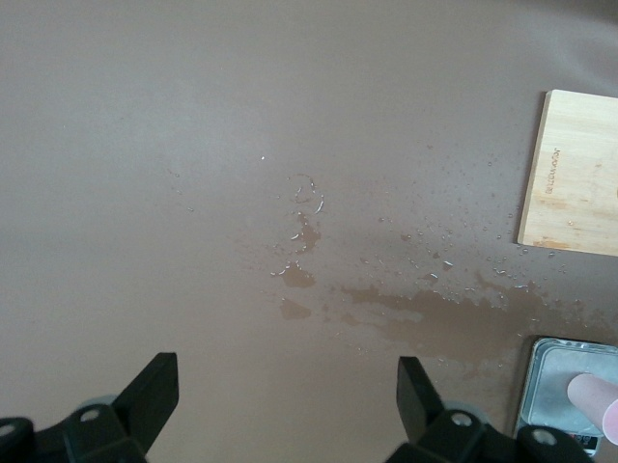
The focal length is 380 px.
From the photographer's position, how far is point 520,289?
24.15 inches

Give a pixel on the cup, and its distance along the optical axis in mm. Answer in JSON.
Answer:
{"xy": [597, 401], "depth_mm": 532}

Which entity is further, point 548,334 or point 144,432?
point 548,334

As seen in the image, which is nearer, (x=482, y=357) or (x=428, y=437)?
(x=428, y=437)

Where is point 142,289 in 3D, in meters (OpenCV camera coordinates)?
(-0.271, 0.087, 0.595)

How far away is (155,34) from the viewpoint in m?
0.55

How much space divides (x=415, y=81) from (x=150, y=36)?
1.316 ft

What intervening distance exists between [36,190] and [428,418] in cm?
66.0

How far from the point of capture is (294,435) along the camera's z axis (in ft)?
2.08

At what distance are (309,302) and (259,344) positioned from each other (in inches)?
4.29

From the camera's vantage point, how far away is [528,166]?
0.59 m

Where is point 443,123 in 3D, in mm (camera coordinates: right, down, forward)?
(203, -173, 576)

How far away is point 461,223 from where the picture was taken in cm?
59.6

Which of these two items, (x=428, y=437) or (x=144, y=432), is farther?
(x=144, y=432)

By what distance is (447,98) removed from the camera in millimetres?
571

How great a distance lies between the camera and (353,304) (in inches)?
23.96

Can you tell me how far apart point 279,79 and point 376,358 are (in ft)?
1.54

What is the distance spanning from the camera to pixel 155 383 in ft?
0.42
